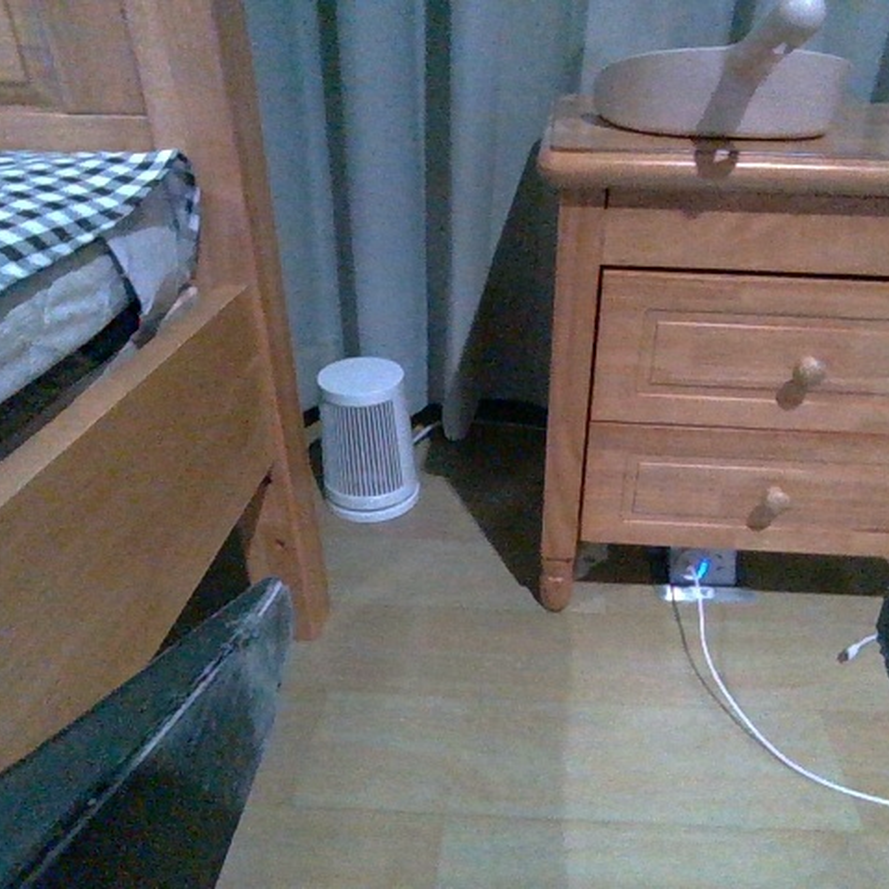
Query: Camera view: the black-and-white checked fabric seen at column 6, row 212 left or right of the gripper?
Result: left
